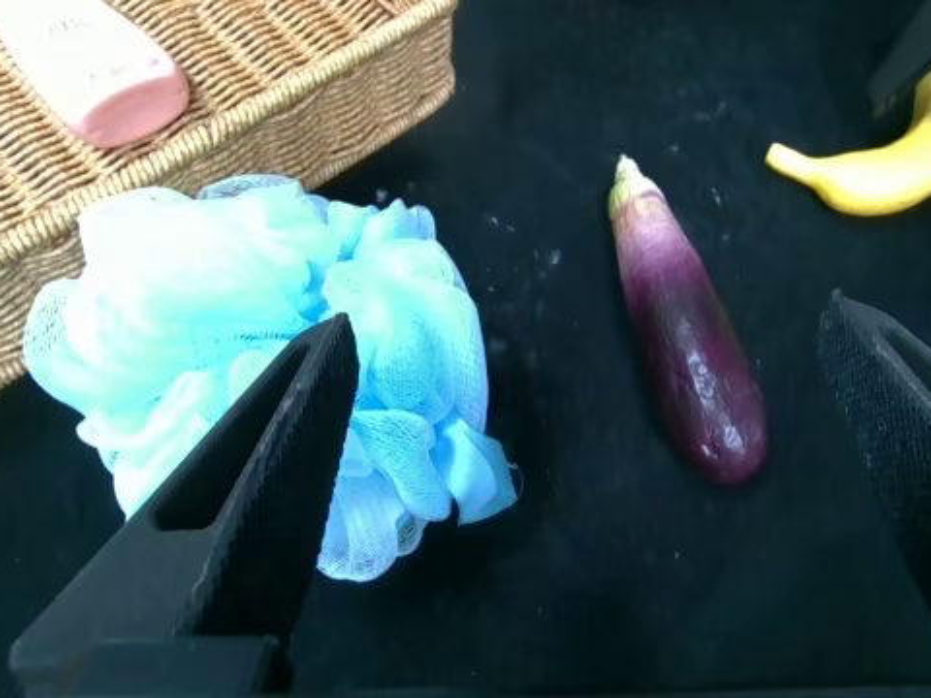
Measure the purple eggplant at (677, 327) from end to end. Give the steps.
Real span ~ 15.3 cm
Opposite edges: (615, 181), (742, 479)
Apparent span = sqrt((742 - 615)**2 + (479 - 181)**2) = 324 px
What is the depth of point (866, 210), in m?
0.335
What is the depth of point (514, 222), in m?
0.312
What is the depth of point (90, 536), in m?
0.236
